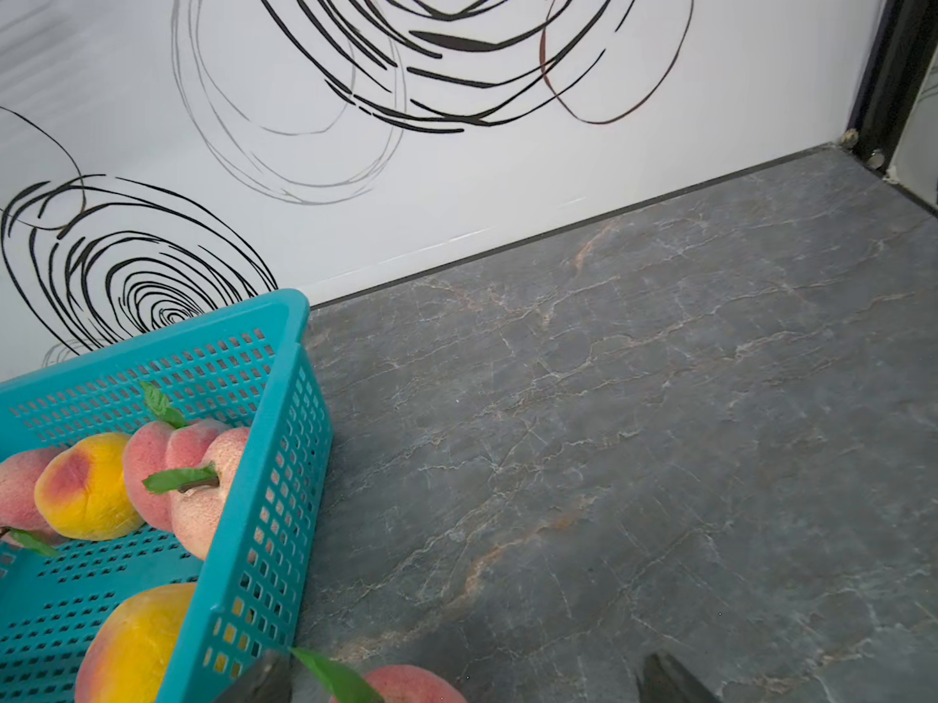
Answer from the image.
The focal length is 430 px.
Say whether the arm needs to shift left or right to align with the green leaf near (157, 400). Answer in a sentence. From the hand's current position, the green leaf near (157, 400) is to the left.
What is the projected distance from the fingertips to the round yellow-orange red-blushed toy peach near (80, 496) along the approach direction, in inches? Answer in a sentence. In the pointing direction, the distance still to close between the jaws and the round yellow-orange red-blushed toy peach near (80, 496) is 6.9 inches.
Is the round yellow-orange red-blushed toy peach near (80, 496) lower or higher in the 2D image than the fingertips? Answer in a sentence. In the 2D image, the round yellow-orange red-blushed toy peach near (80, 496) appears higher than the fingertips.
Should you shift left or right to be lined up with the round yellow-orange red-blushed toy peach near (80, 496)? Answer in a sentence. To bring the tool in line with the round yellow-orange red-blushed toy peach near (80, 496), nudge it left.
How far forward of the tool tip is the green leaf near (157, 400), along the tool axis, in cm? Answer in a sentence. The approach depth from the fingertips to the green leaf near (157, 400) is about 20.5 centimetres.
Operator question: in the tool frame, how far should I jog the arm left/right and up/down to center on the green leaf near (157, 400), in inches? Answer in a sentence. The sideways and vertical offset from the gripper's axis to the green leaf near (157, 400) is 8.8 inches to the left and 2.4 inches down.
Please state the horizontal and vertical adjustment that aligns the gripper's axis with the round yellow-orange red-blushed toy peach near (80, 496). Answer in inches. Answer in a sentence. Aligning the claw with the round yellow-orange red-blushed toy peach near (80, 496) in the end effector's frame takes 10.9 inches to the left and 4.6 inches down.
